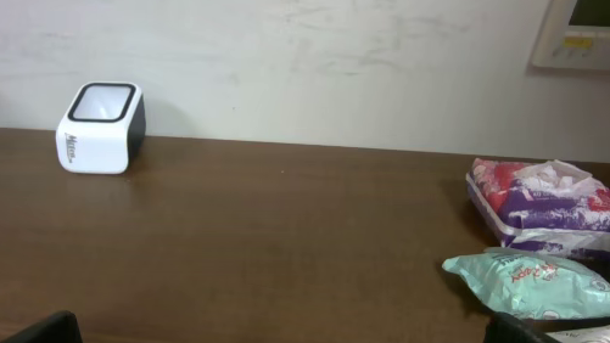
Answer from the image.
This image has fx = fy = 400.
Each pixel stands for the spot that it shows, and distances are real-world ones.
distance from the spot at (431,7) to the spot at (174,105) is roughly 16 inches
Comparing the spot at (515,221) and the spot at (174,105), the more distant object is the spot at (174,105).
Going straight from the spot at (106,93) to the spot at (9,280) covers 12 inches.
The segment joining the spot at (70,100) and the spot at (309,138) has a length of 15 inches.
For the spot at (9,280) versus the spot at (309,138), closer to the camera is the spot at (9,280).
